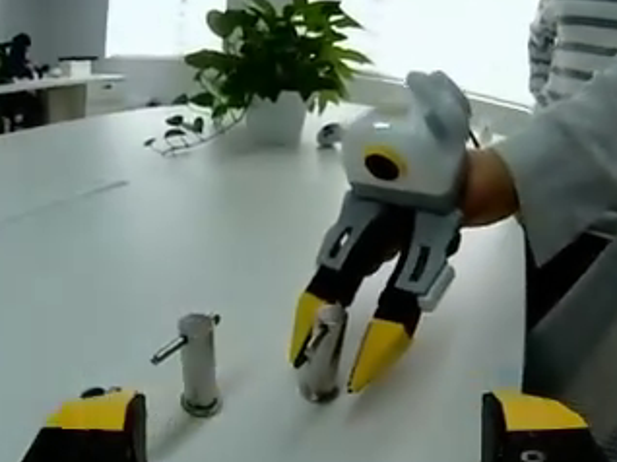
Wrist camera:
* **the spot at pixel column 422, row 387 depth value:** 0.269m
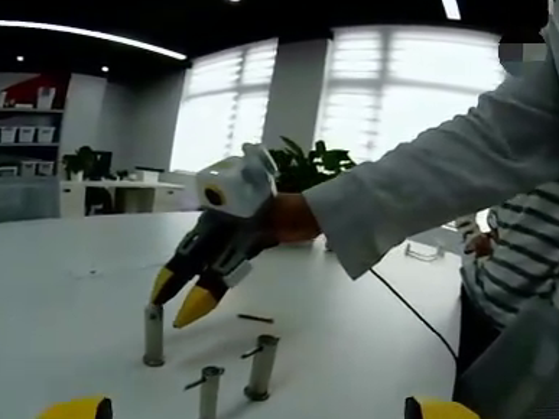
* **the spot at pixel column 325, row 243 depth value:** 1.162m
